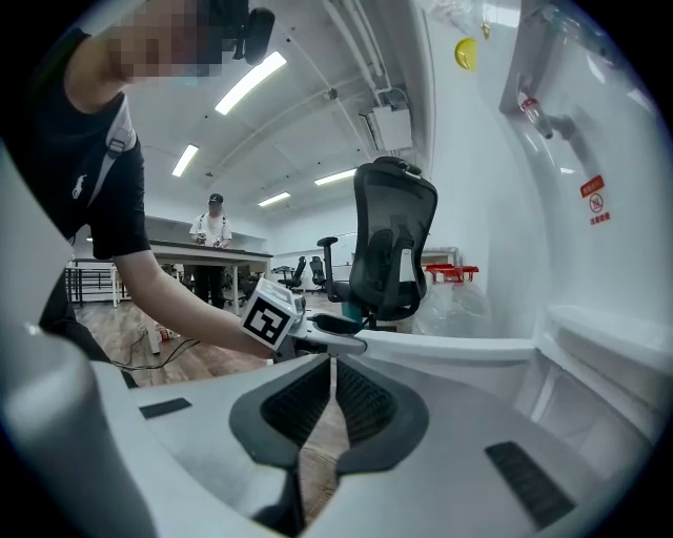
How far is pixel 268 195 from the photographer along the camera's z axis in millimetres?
4753

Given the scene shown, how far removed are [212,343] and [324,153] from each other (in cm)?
420.3

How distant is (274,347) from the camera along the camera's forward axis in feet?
0.647

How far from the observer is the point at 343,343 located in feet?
0.726

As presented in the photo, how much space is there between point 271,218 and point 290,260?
6.773 ft

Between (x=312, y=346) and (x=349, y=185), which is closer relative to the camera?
(x=312, y=346)

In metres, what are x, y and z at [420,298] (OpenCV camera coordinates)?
(0.404, 0.119, 0.716)

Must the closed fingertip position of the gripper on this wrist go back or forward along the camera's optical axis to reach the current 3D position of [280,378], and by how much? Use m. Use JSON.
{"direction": "back", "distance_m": 0.039}

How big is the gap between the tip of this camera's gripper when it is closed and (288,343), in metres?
0.118

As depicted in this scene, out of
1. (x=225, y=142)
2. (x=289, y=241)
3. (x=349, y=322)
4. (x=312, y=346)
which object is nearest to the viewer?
(x=312, y=346)

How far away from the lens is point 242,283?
8.392 ft

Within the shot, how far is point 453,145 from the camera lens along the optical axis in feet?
3.026

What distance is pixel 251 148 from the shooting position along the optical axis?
9.000 feet

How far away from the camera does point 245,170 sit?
11.255ft

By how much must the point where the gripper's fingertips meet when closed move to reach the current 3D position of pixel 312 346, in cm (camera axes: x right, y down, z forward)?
(-2.8, 5.2, 11.3)

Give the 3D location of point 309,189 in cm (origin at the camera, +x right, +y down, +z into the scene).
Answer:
(-85.5, -266.7, 459.6)

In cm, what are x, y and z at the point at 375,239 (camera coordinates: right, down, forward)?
(17.8, -16.2, 70.4)

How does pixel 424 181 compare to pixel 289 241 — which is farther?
pixel 289 241

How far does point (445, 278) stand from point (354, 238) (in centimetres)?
392.6

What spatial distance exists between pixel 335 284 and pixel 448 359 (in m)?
0.762

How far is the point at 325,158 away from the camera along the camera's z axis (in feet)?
10.993

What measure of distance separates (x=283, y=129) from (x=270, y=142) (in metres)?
0.451

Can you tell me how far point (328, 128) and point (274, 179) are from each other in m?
2.190

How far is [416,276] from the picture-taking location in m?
0.717

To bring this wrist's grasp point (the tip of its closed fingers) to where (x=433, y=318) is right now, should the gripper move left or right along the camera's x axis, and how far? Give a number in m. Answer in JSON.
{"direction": "right", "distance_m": 0.280}

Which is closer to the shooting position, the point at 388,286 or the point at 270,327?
the point at 270,327

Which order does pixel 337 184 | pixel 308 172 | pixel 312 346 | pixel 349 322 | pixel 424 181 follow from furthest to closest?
pixel 337 184 > pixel 308 172 > pixel 424 181 > pixel 349 322 > pixel 312 346
